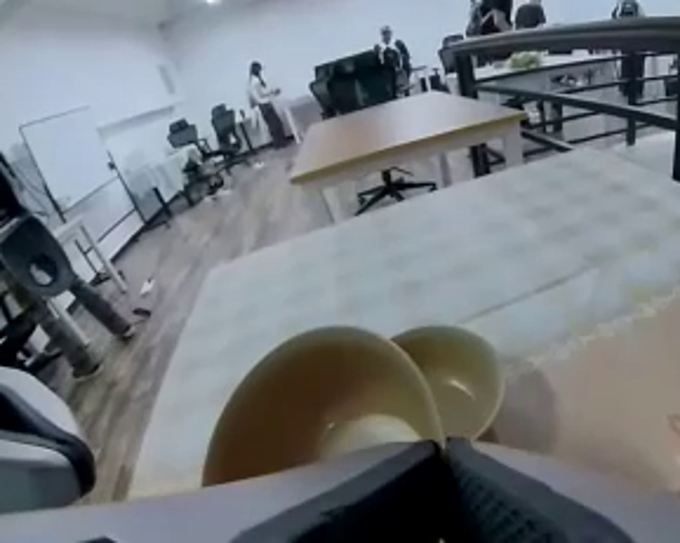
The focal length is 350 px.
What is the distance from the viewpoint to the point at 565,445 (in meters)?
0.21

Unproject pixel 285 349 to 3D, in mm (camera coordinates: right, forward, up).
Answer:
(-24, 161, -34)

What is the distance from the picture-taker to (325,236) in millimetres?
646

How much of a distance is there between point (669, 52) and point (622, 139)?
2285 mm

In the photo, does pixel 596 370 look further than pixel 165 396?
No

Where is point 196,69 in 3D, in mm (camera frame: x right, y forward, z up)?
(-2523, 5582, 3281)

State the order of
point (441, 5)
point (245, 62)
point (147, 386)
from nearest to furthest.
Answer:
point (147, 386)
point (441, 5)
point (245, 62)

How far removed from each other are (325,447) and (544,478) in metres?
0.11

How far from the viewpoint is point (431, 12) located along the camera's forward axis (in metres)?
4.72

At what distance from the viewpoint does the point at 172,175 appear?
17.316 ft

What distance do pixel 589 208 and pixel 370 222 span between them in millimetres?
365

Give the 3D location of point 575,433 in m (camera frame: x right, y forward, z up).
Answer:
(0.165, 0.210, -0.123)

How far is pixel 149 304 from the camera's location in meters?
2.88

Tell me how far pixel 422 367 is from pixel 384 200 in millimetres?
2498

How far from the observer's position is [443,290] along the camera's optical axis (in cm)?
40.4

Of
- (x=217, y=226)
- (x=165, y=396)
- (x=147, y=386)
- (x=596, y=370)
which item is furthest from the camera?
(x=217, y=226)

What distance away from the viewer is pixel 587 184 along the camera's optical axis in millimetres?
485

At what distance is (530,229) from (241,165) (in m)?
6.08

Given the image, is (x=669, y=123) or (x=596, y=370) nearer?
(x=596, y=370)

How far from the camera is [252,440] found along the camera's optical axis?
0.16 m

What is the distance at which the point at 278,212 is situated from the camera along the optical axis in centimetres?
358.3

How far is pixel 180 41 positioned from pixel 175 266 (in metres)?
4.38

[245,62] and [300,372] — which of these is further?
[245,62]
